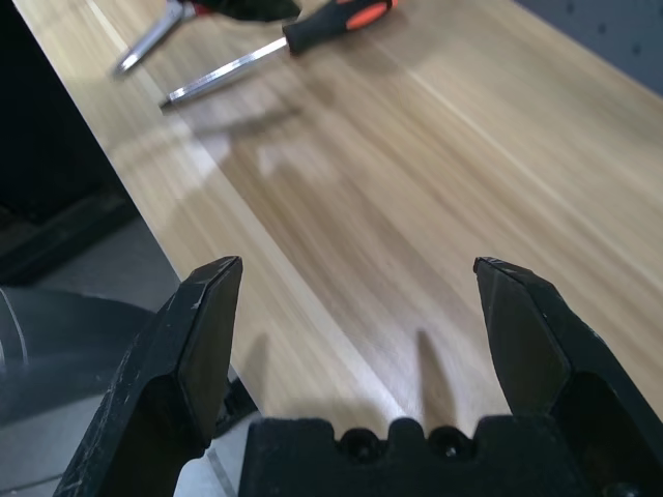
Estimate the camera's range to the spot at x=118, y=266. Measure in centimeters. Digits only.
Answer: 87.6
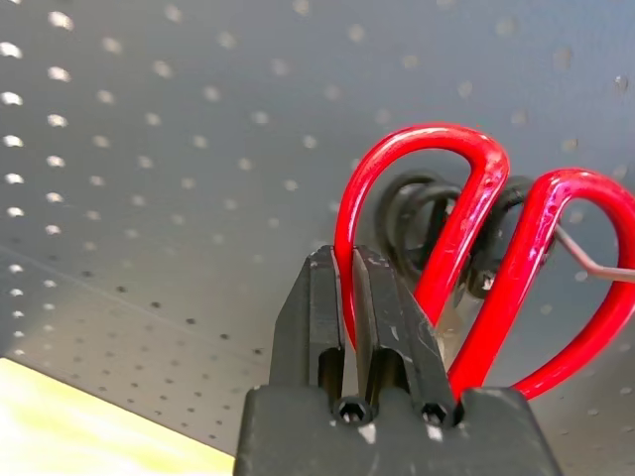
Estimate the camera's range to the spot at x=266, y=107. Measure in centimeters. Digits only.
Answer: 16.9
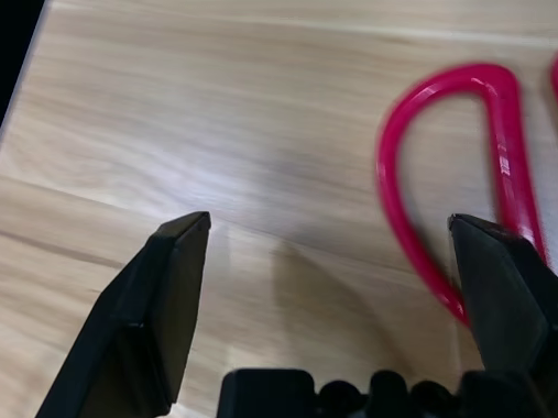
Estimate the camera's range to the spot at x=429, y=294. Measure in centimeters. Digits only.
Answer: 11.7
